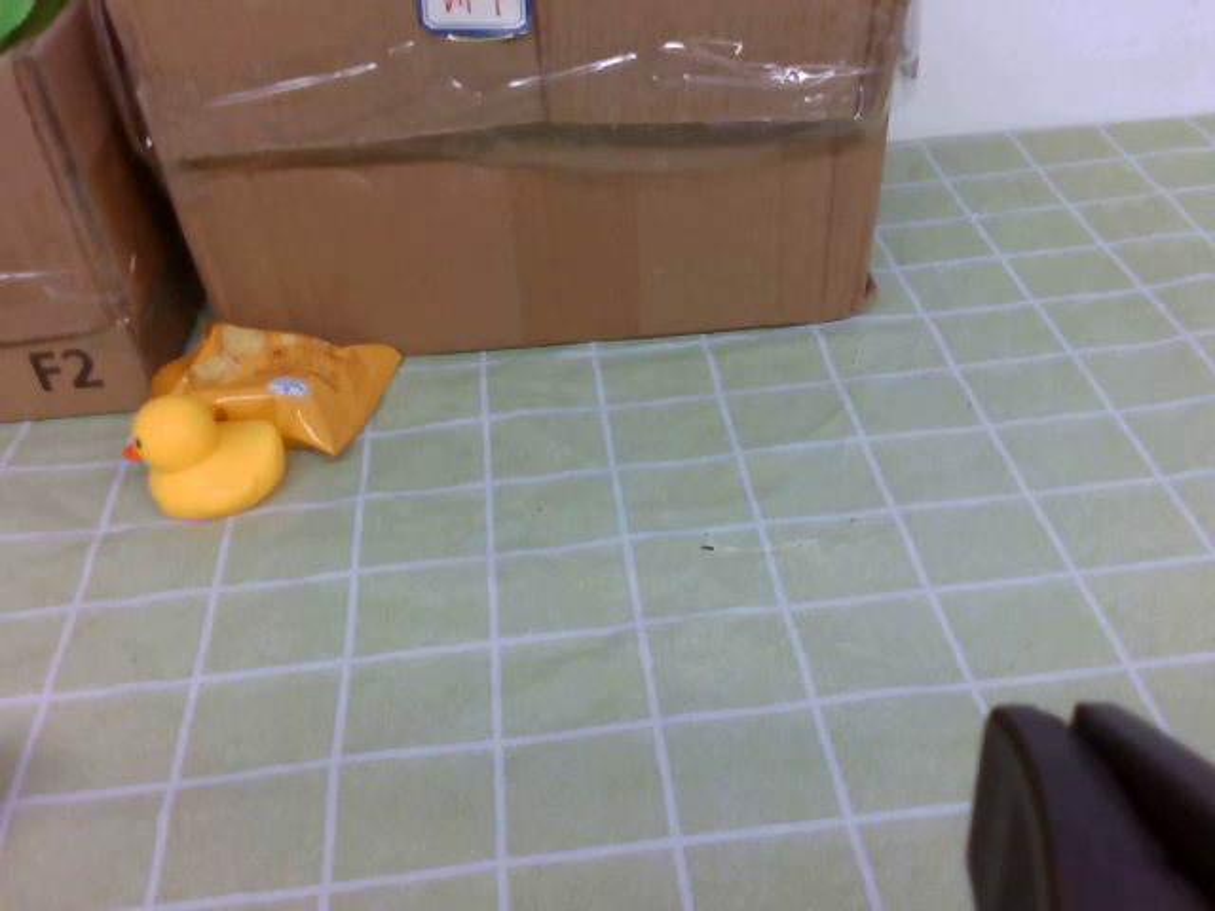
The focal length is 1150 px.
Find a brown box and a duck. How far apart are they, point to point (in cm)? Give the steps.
Brown box: pixel (95, 314), depth ≈ 46.3 cm
Duck: pixel (213, 469), depth ≈ 43.6 cm
Difference across the image ≈ 8.4 cm
Depth difference = 46.3 - 43.6 = 2.7 cm
Distance = √(difference across the image² + depth difference²) = √(8.4² + 2.7²) = 8.8 cm
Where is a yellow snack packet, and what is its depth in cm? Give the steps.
Pixel: (317, 390)
Opposite edges: (188, 354), (375, 405)
Apparent span = √((375 - 188)² + (405 - 354)²) = 194 px
Physical span ≈ 7.9 cm
Distance = focal length · physical span / apparent span = 1150 · 7.9 / 194 = 46.8 cm
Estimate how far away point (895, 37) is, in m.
0.42
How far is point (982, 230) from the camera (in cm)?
56.8
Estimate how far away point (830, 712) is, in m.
0.36
